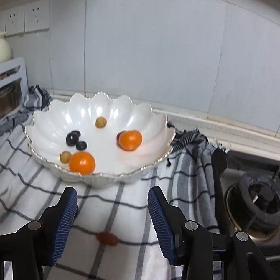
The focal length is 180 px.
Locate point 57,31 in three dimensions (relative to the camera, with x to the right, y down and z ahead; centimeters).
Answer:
(-20.8, -29.2, 38.2)

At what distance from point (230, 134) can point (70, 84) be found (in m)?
0.472

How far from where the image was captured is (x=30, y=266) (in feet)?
0.149

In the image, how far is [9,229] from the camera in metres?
0.185

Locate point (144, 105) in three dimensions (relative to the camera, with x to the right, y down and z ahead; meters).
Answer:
(0.011, -0.084, 0.433)

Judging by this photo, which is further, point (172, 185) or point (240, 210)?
point (172, 185)

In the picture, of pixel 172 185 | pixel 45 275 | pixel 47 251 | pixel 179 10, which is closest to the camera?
pixel 47 251

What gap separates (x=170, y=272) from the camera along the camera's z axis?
180 millimetres

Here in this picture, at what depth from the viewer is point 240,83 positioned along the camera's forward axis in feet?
1.324

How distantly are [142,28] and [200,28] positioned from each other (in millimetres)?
138

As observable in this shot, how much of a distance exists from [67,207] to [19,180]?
0.241 meters

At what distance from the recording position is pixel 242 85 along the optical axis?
1.323 feet

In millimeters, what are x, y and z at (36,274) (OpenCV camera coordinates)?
(-34, 48, 43)

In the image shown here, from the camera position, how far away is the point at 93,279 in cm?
16.5

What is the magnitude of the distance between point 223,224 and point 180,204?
79 millimetres

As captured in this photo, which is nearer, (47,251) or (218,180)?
(47,251)

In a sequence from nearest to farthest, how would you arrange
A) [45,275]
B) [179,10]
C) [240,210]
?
[45,275], [240,210], [179,10]

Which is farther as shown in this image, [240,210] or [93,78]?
[93,78]

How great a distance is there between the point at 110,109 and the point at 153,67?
152 millimetres

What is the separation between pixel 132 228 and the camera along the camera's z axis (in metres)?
0.236

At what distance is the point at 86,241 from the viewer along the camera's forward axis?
0.677 feet

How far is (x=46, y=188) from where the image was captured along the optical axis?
26.6 centimetres

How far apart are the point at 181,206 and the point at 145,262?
103mm
